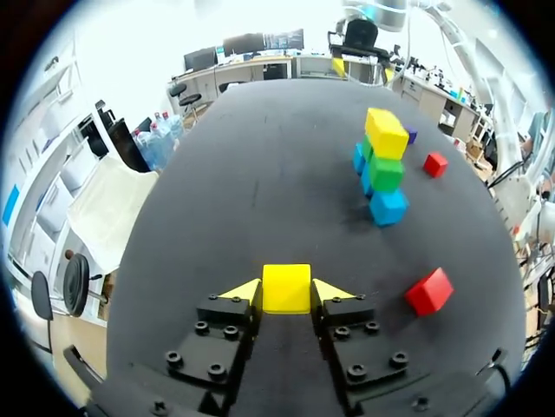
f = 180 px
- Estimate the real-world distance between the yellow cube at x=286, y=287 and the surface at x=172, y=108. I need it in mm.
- 3036 millimetres
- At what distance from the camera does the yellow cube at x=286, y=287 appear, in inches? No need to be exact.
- 4 inches
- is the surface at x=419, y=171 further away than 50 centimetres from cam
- No
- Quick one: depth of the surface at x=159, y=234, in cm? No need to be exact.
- 19 centimetres
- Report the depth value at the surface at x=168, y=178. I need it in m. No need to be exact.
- 0.25 metres
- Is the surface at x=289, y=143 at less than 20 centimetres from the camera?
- No
